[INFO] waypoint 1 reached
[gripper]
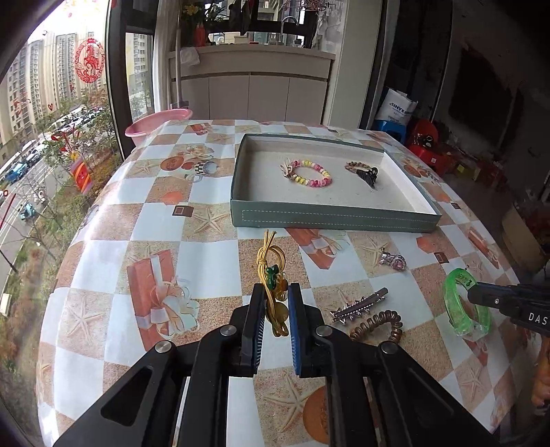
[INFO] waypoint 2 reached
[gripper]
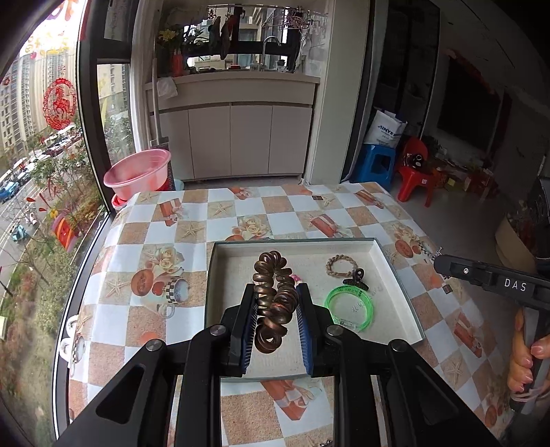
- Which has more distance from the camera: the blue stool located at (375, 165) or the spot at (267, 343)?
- the blue stool located at (375, 165)
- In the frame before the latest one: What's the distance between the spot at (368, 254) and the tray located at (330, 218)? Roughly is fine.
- ~6 cm
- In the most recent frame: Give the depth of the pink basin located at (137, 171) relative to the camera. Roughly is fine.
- ~100 cm
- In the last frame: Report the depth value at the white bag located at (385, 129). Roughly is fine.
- ~136 cm
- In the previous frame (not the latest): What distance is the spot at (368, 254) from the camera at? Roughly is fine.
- ~22 cm
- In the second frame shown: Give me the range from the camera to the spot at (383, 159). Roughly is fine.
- ~163 cm
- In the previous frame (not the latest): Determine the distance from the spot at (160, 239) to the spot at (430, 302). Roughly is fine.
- ~31 cm
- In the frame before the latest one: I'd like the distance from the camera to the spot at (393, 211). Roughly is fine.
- ~23 cm
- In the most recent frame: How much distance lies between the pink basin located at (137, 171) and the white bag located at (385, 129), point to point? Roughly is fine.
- ~175 cm
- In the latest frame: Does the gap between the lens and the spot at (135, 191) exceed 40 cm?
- yes
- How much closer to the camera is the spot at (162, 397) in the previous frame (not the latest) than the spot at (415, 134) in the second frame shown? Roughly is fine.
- 172 cm
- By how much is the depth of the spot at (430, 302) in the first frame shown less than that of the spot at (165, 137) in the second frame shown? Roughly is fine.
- 99 cm
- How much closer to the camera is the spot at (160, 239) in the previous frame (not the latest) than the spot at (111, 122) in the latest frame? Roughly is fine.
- 66 cm
